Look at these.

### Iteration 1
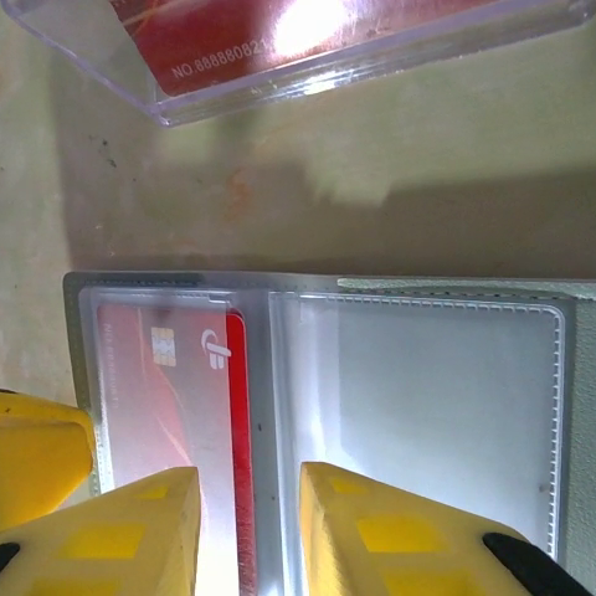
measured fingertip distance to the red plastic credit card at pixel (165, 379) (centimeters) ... 5.3

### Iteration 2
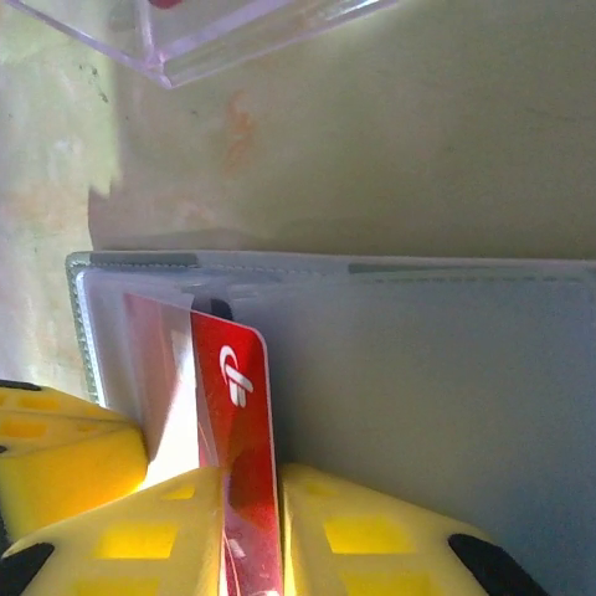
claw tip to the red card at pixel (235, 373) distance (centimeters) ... 2.3

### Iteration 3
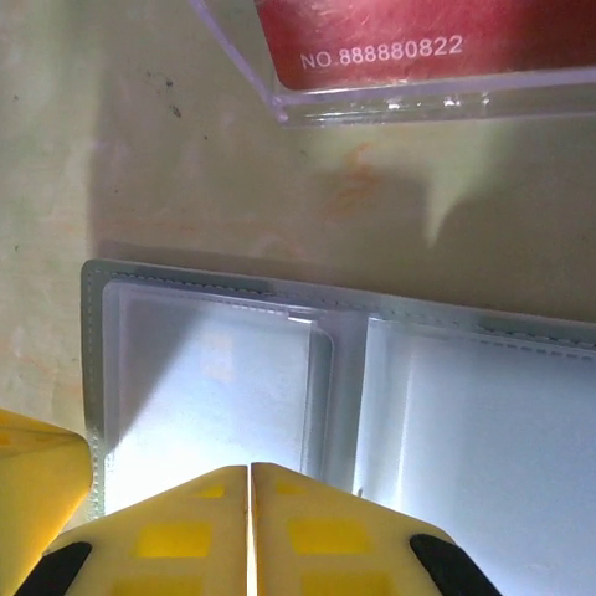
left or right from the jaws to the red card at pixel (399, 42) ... right
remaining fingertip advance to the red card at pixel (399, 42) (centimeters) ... 1.9

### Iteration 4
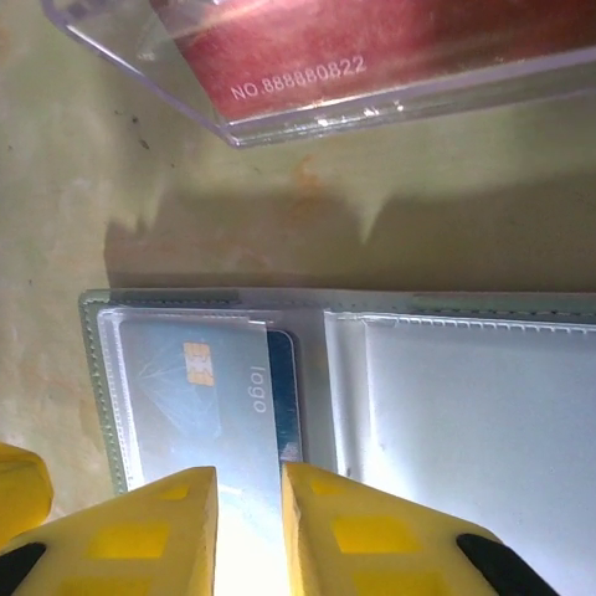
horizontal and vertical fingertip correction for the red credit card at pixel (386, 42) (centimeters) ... 2.1 right, then 7.7 up
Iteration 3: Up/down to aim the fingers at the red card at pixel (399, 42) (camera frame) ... up
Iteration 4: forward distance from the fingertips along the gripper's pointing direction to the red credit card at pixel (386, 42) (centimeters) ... 1.7
